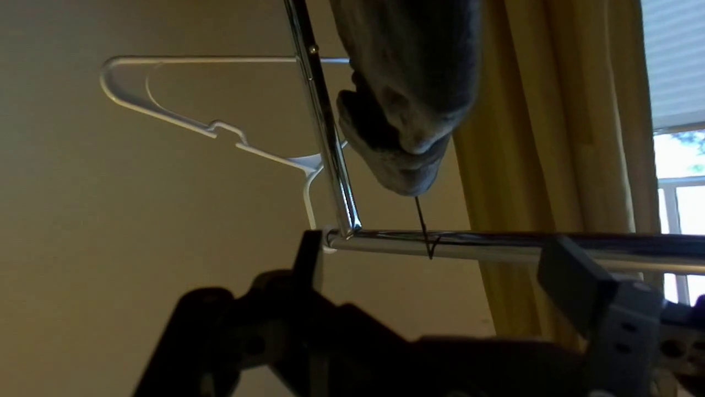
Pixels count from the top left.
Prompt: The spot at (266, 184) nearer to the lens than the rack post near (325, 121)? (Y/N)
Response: N.

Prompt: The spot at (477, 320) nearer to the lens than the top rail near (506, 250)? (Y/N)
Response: N.

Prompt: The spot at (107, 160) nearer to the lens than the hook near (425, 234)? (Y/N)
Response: N.

